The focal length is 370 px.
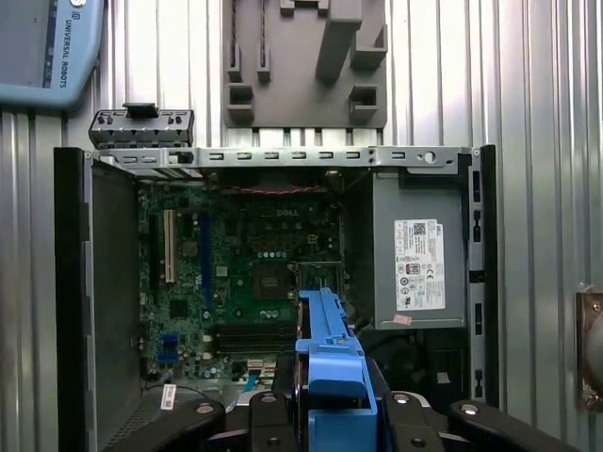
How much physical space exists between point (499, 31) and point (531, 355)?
429 millimetres

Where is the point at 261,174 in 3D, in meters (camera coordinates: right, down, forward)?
(-0.034, -0.047, 0.313)

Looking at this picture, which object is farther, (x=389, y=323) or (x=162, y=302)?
(x=162, y=302)

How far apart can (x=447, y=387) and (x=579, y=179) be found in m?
0.358

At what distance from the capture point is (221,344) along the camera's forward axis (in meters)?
0.446

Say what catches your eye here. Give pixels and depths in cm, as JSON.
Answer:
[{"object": "grey fixture plate", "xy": [307, 60], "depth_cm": 46.7}, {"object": "white sticker", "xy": [419, 265], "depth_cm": 31.9}]

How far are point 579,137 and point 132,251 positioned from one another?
0.589 meters

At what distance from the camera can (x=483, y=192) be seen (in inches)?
12.24

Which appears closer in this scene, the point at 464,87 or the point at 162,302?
the point at 162,302

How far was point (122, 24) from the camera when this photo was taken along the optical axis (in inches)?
18.14

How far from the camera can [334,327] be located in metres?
0.169

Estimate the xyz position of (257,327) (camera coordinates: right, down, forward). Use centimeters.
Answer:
(-5.3, 11.6, 45.0)

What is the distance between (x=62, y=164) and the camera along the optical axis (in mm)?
291

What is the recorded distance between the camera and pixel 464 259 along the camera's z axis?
320 millimetres

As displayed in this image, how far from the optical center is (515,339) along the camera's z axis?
0.482 metres

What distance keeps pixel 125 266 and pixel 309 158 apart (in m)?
0.240

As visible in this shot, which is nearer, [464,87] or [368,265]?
[368,265]

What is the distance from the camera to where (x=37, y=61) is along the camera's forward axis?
43.0 centimetres
